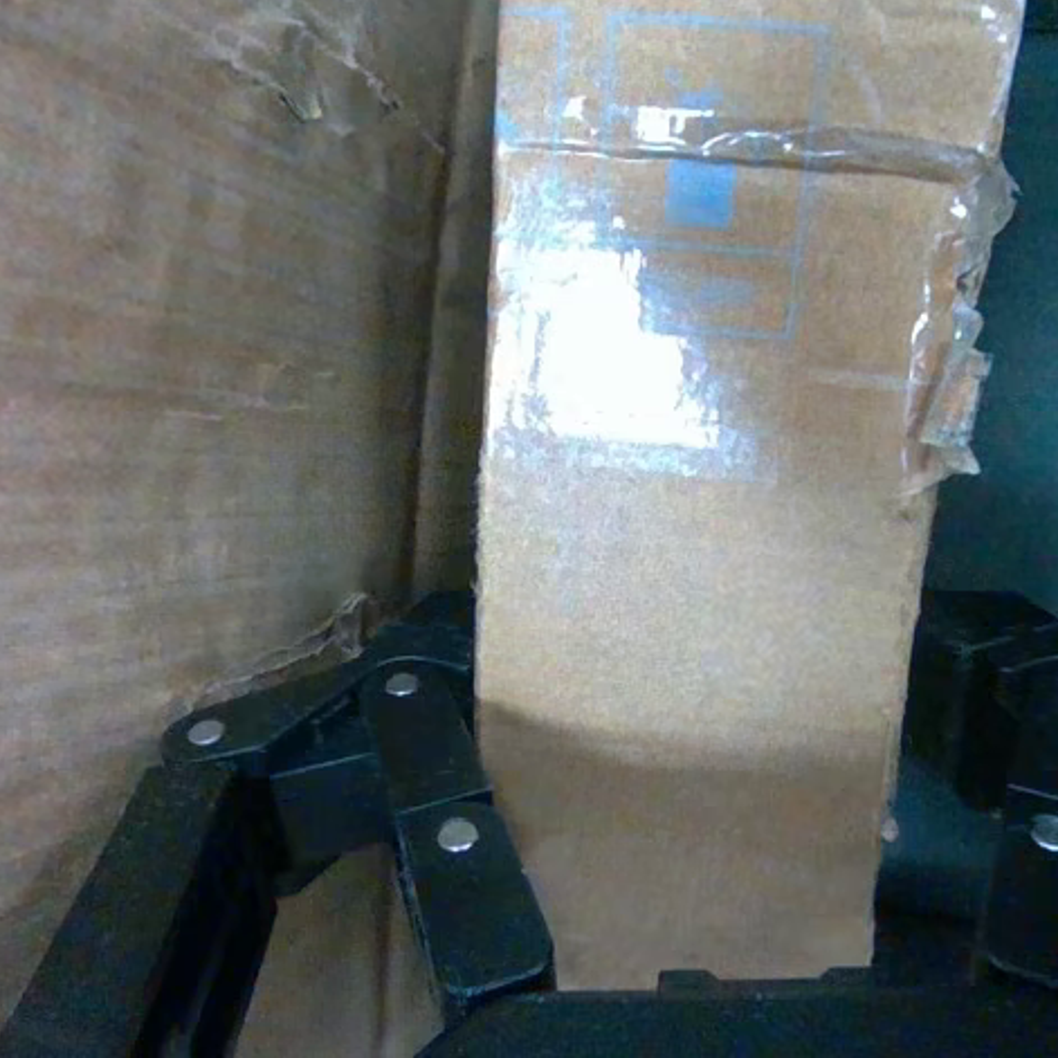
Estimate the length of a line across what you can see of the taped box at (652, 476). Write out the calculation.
Physical size ≈ 5.4 cm
Opposite edges: (481, 469), (934, 489)
Size in the image = √((934 - 481)² + (489 - 469)²) = 453 px
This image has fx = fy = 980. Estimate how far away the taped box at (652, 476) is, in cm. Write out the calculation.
Depth = focal length × physical size / size in the image = 980 × 5.4 / 453 = 11.7 cm
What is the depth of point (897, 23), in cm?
10.8
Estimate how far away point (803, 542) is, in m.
0.12
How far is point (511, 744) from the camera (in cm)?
12.5
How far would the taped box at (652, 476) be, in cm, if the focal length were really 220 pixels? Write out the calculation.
Depth = focal length × physical size / size in the image = 220 × 5.4 / 453 = 2.6 cm
